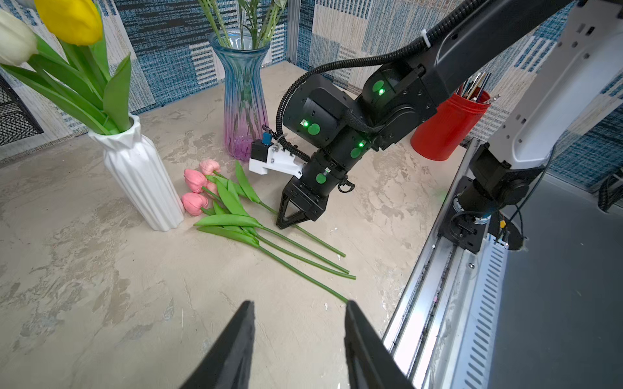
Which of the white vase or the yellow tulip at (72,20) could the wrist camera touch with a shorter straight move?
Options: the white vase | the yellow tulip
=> the yellow tulip
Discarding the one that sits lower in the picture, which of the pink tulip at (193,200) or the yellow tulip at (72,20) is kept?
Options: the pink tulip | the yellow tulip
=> the yellow tulip
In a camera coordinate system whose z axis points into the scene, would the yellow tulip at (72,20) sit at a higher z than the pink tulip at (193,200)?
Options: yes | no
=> no
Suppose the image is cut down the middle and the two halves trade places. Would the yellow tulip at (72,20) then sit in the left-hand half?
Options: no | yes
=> no
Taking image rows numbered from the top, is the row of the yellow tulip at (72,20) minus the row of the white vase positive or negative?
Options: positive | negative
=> negative
